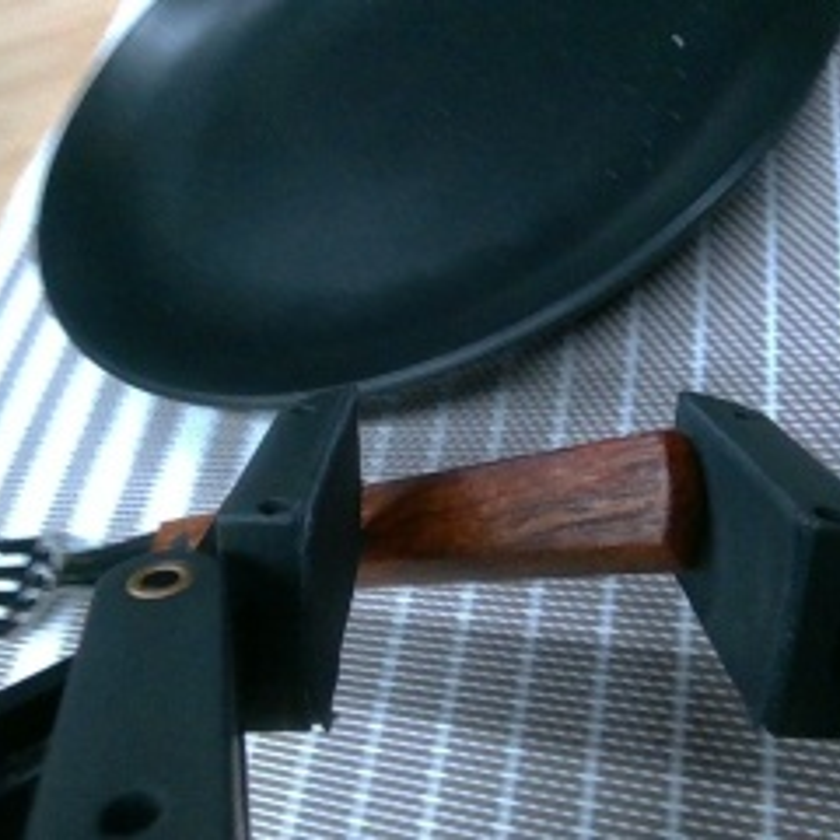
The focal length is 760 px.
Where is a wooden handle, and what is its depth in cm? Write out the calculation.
Position in the image: (579, 512)
Opposite edges: (526, 456), (532, 575)
Apparent size = √((532 - 526)² + (575 - 456)²) = 119 px
Physical size ≈ 1.5 cm
Distance = focal length × physical size / apparent size = 760 × 1.5 / 119 = 9.6 cm
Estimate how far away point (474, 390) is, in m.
0.16
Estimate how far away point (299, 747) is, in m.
0.14
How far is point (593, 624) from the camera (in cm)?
12.8
